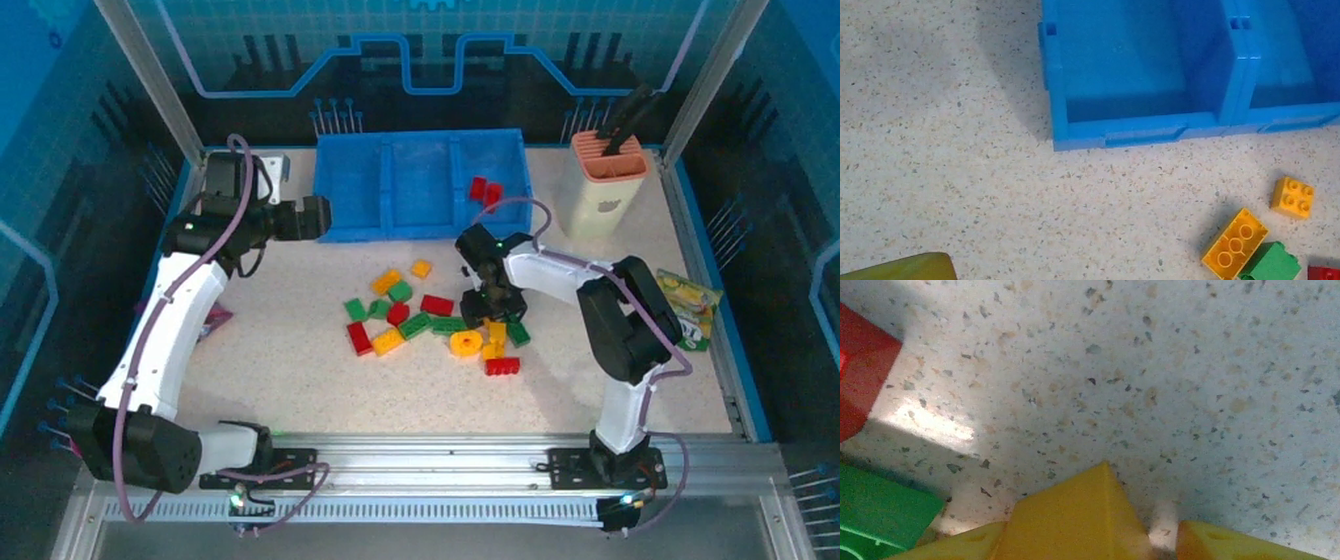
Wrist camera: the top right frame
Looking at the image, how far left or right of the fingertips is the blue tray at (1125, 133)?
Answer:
Left: 0.021 m
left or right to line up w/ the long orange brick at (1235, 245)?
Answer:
Right
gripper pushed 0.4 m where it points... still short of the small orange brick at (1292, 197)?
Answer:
No
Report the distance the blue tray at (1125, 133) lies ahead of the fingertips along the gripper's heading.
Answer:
0.221 m
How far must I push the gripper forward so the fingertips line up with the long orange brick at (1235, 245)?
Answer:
0.200 m
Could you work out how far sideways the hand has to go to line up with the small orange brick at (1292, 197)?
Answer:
Right: 0.135 m
